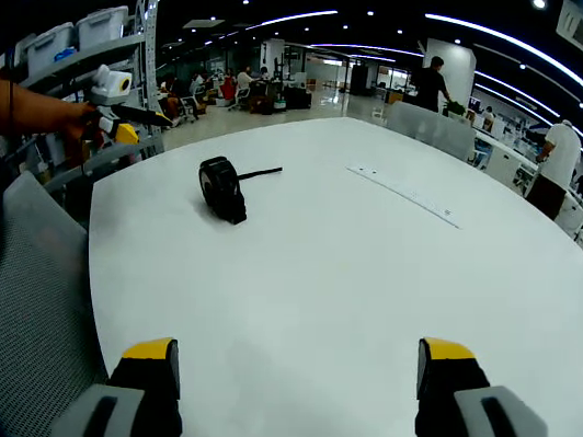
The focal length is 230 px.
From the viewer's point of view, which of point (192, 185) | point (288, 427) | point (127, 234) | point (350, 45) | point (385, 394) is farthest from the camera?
point (350, 45)

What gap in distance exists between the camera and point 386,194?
1.532ft

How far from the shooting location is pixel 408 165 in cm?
62.2

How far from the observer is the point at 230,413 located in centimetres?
14.5

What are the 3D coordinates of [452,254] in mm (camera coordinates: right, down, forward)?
(271, 57, 321)

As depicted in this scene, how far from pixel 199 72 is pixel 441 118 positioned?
19.588ft

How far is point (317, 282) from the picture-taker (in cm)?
27.6

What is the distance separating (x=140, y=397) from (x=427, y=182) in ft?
2.198

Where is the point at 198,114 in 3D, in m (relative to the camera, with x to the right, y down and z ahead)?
(-1.961, -2.225, 4.291)

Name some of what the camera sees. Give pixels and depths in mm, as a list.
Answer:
- tape measure [223, 186]: 342 mm

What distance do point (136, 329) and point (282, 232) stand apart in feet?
0.804

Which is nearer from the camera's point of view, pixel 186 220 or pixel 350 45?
pixel 186 220

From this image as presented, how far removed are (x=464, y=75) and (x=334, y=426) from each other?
18.990 feet

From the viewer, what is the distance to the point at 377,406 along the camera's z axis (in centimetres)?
15.0

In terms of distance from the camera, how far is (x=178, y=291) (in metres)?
0.250

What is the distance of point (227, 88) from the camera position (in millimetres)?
4490

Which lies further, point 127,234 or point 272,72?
point 272,72

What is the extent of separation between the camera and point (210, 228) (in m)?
0.351
